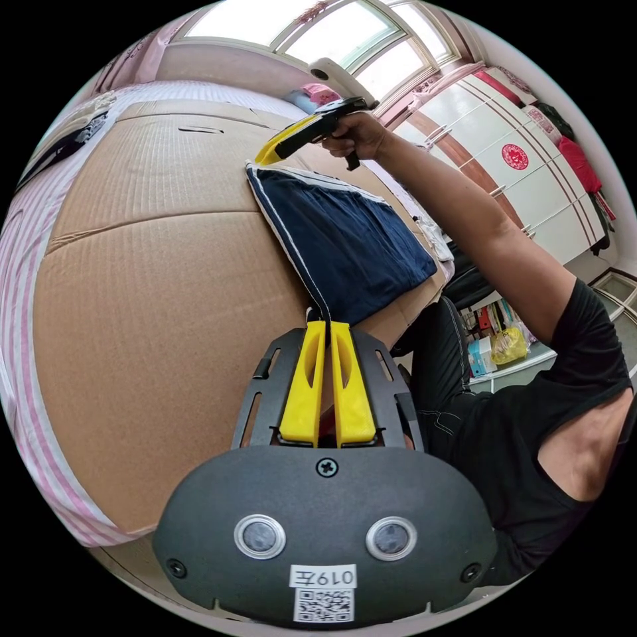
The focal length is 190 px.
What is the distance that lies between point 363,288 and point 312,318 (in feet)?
0.452

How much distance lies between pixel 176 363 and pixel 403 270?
50.2cm

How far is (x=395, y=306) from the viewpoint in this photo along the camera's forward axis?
43.0 centimetres

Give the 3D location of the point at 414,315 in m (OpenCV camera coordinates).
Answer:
(0.257, -0.023, 0.482)

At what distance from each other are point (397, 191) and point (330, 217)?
1437 mm

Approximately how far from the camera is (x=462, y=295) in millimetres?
2020

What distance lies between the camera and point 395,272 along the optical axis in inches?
16.82

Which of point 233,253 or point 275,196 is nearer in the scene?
point 233,253

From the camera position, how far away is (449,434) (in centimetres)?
38.1

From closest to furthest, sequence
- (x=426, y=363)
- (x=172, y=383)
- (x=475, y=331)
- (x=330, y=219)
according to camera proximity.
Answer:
(x=172, y=383) < (x=330, y=219) < (x=426, y=363) < (x=475, y=331)

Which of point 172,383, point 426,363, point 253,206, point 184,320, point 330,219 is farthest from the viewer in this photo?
point 426,363

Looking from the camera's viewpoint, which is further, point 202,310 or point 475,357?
point 475,357

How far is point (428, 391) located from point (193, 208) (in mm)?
810

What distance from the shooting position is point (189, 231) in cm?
18.6

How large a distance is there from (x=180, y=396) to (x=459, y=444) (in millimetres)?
560

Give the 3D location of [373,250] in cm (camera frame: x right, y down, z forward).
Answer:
(12.2, -17.4, 41.4)

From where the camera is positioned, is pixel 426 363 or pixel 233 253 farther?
pixel 426 363

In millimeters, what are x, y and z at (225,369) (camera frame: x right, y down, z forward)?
(-95, 45, 166)

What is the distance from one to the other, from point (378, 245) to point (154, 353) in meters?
0.493

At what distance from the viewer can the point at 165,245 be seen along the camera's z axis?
0.529ft

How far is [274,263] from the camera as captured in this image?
25.1cm

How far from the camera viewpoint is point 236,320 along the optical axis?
19.1 centimetres

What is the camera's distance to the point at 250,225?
249 mm
